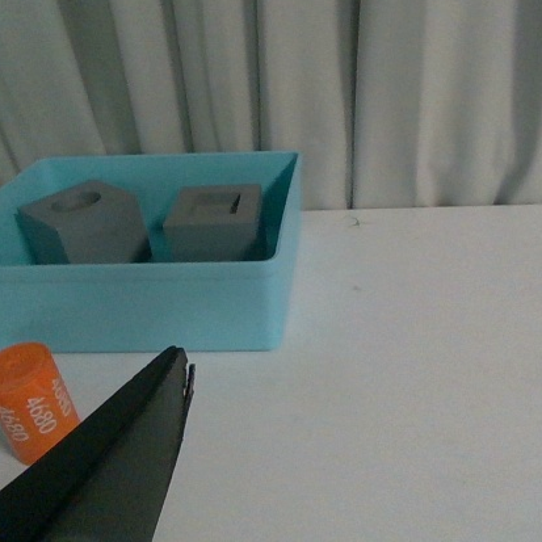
How far off is the orange cylinder from the hand's fingertips (cm)? Format: JSON

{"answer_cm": 33.8}

